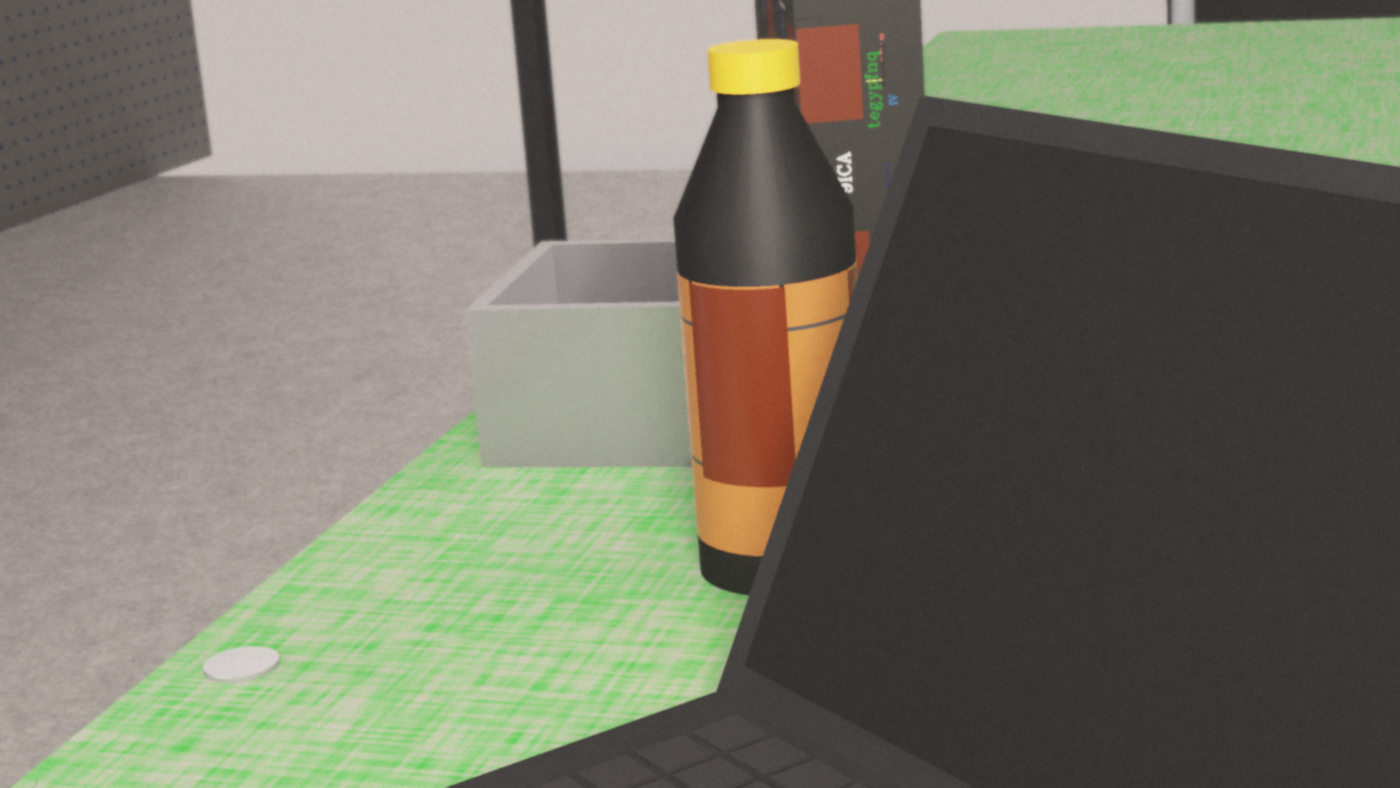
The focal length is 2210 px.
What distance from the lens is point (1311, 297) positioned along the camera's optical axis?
20.67 inches

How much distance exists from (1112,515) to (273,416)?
337.7 centimetres

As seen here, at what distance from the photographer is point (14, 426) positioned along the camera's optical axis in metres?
3.881

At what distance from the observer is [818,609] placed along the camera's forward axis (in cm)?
63.2

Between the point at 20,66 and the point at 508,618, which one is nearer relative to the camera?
the point at 508,618

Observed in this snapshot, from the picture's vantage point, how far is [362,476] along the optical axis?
136.98 inches

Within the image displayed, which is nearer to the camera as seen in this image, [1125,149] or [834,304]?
[1125,149]

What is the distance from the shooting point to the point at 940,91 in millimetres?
1698

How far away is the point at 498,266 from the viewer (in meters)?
4.776

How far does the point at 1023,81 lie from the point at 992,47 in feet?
0.603

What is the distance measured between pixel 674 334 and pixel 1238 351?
366 mm

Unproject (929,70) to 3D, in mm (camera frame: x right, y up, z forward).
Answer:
(187, 263, 1797)

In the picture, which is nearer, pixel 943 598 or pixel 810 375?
pixel 943 598

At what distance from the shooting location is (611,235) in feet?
16.356

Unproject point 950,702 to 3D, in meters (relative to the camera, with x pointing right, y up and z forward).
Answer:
(0.066, -0.081, 0.583)

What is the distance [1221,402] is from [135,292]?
14.648 feet

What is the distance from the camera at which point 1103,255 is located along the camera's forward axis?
58.1 centimetres
